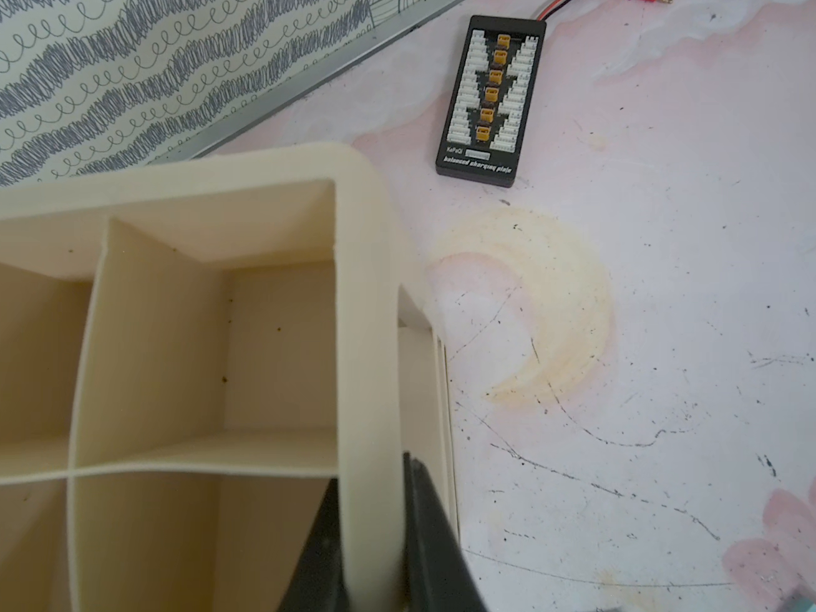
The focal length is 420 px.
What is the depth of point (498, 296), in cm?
34.3
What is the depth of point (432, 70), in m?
0.403
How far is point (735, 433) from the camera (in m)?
0.291
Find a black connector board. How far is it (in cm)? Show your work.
Pixel: (502, 50)
Endpoints: (473, 179), (507, 18)
Size in pixels = √((507 − 473)² + (179 − 18)²) = 165 px
True size ≈ 14.4 cm
Distance from the camera = focal length × true size / size in pixels = 420 × 14.4 / 165 = 36.7 cm
